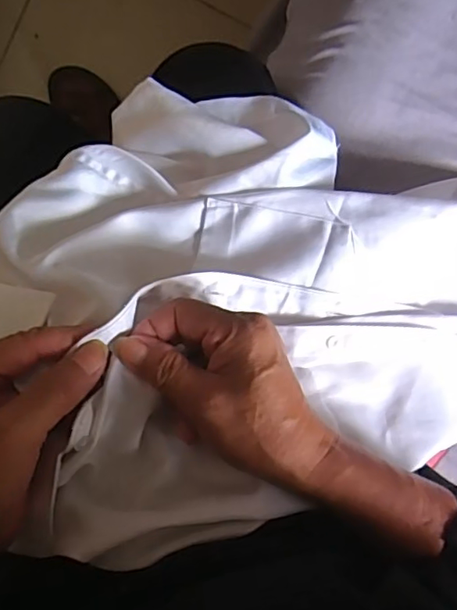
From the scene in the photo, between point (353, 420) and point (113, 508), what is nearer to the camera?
point (113, 508)

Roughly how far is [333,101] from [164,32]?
58.2 centimetres

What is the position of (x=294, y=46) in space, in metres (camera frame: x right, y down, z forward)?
(0.064, -0.245, 0.540)

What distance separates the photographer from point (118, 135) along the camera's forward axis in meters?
0.429

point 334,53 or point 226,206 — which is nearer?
point 226,206

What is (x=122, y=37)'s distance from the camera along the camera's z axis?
3.179ft

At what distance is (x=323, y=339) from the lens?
376mm

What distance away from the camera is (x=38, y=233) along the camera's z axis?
36.6cm

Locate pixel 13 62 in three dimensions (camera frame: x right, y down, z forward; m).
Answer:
(-0.346, -0.389, 0.921)

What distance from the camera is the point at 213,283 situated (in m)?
0.363

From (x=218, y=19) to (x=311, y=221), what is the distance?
0.725 metres

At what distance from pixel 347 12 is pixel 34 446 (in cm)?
46.8

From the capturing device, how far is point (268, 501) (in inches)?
12.64

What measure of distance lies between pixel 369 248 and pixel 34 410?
0.245 meters

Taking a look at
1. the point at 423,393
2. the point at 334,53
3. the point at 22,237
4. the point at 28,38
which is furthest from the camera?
the point at 28,38

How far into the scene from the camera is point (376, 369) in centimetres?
39.5

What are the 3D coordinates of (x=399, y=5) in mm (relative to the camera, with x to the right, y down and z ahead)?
(156, -270, 513)

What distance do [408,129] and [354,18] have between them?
0.112 metres

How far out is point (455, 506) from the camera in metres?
0.308

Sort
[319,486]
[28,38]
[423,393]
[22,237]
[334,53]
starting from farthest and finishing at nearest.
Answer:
[28,38] → [334,53] → [423,393] → [22,237] → [319,486]

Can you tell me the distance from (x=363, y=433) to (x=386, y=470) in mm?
68

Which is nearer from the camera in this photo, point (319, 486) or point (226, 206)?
point (319, 486)

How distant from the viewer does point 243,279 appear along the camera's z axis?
36.9 cm
